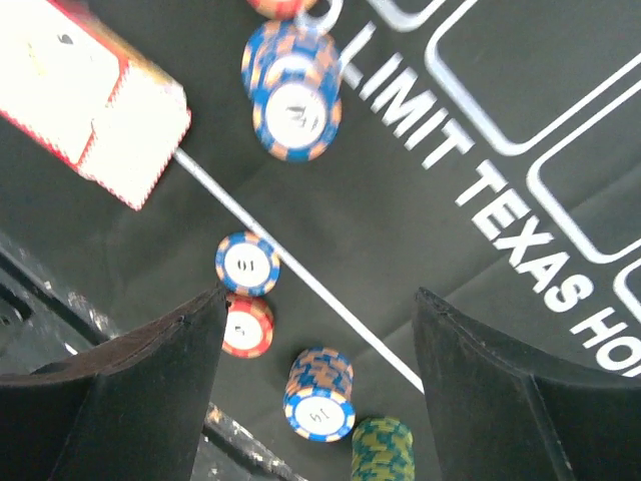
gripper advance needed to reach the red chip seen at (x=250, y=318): 0.039 m
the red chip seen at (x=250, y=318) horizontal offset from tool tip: left by 0.041 m
